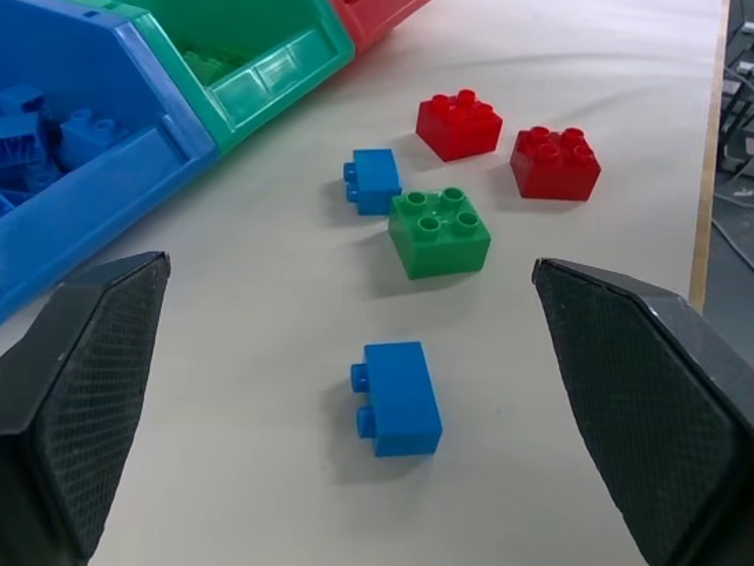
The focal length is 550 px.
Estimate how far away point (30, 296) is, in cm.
18.3
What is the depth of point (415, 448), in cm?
16.5
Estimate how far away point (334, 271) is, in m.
0.229
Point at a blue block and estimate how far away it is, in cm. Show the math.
Position in the image: (401, 423)
Opposite edges: (388, 344), (403, 455)
Apparent span = √((403 - 388)² + (455 - 344)²) = 112 px
Physical span ≈ 3.5 cm
Distance = focal length · physical span / apparent span = 550 · 3.5 / 112 = 17.2 cm
